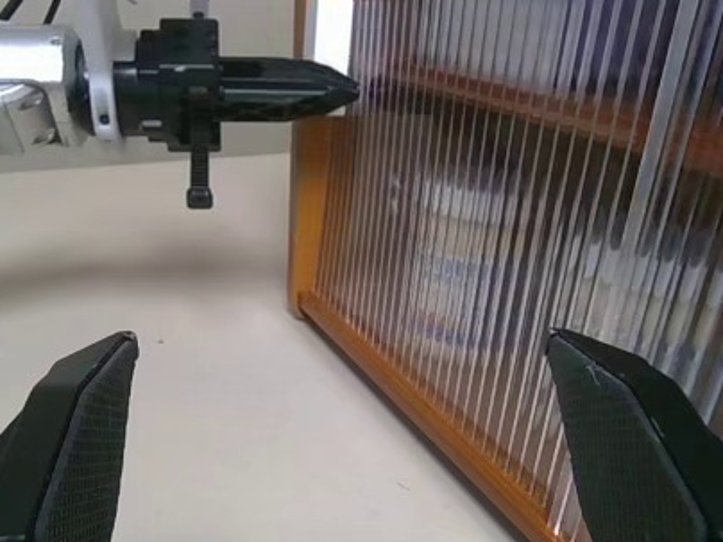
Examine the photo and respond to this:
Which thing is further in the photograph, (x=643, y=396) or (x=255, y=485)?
(x=255, y=485)

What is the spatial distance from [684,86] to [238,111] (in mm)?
210

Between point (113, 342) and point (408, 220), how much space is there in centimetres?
24.2

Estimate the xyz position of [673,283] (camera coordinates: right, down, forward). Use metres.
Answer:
(0.087, 0.004, 0.209)

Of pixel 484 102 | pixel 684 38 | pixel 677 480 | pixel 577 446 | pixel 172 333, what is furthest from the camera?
pixel 172 333

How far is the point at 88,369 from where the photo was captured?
3.44 inches

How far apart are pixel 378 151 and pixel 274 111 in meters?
0.055

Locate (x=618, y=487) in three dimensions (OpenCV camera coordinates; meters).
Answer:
(0.031, 0.026, 0.086)

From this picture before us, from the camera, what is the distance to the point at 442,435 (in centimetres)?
32.1

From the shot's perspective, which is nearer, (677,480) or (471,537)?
(677,480)

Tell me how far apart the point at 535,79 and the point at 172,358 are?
25.1 cm

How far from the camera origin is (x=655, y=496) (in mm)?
77

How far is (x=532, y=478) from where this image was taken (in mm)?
278

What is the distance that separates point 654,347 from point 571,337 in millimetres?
123

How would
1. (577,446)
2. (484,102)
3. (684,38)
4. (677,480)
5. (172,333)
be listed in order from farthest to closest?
(172,333)
(484,102)
(684,38)
(577,446)
(677,480)

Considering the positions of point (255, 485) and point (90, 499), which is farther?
point (255, 485)

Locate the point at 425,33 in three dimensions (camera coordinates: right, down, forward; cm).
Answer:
(2.5, -9.8, 30.1)

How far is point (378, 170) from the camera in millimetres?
349

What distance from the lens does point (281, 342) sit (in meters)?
0.421

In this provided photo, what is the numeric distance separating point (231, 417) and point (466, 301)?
136 millimetres

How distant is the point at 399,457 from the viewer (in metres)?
0.337

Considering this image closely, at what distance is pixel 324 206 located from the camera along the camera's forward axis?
0.408m

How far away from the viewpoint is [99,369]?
0.090m
